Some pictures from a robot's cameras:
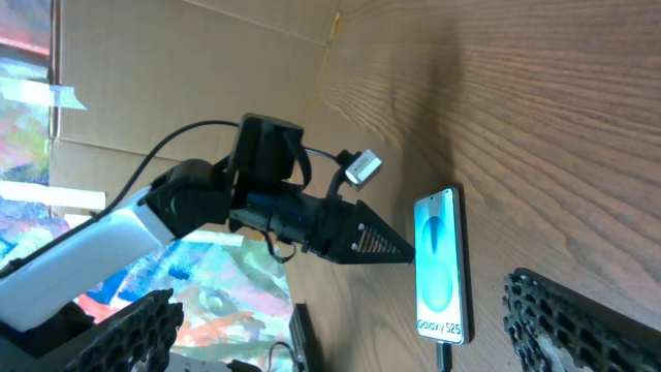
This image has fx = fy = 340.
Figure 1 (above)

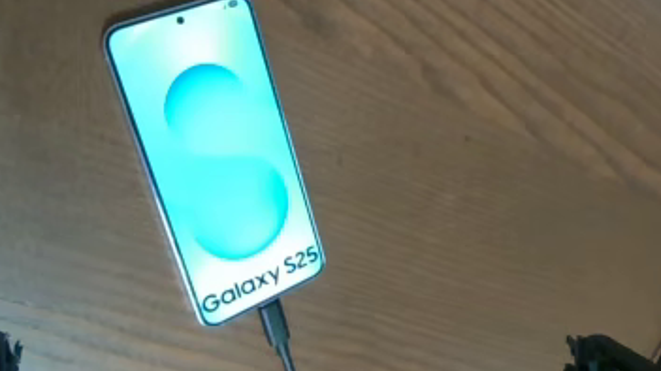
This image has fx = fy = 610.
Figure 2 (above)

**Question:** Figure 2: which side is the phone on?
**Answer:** Left

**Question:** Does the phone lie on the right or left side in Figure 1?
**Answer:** Right

